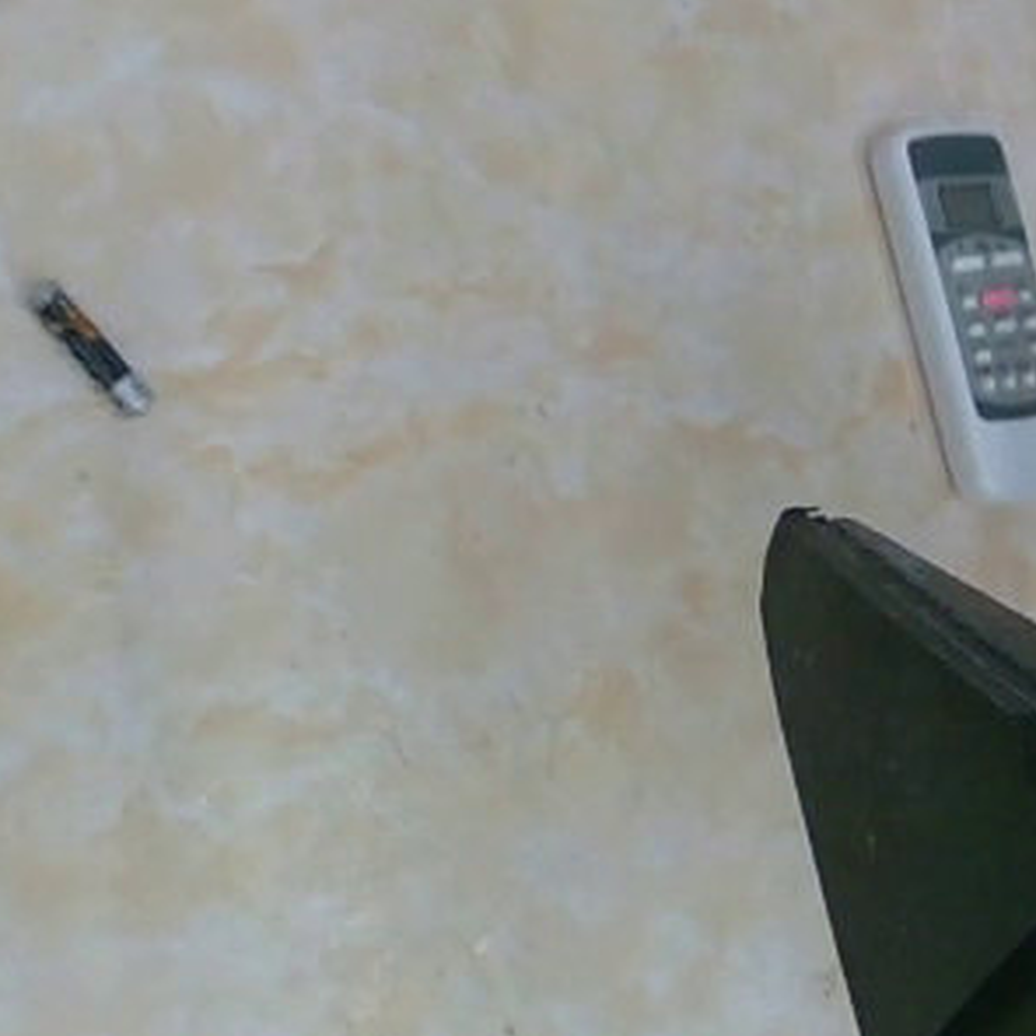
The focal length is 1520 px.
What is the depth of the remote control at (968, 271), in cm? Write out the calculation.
Actual size ≈ 13.3 cm
Endpoints: (930, 126), (1029, 498)
Apparent size = sqrt((1029 - 930)^2 + (498 - 126)^2) = 385 px
Distance = focal length * actual size / apparent size = 1520 * 13.3 / 385 = 52.5 cm
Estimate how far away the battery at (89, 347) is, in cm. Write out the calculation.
Actual size ≈ 4.5 cm
Endpoints: (34, 287), (145, 408)
Apparent size = sqrt((145 - 34)^2 + (408 - 287)^2) = 164 px
Distance = focal length * actual size / apparent size = 1520 * 4.5 / 164 = 41.7 cm
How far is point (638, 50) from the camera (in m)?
0.509
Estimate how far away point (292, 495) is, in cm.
42.4
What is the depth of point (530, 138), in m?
0.484
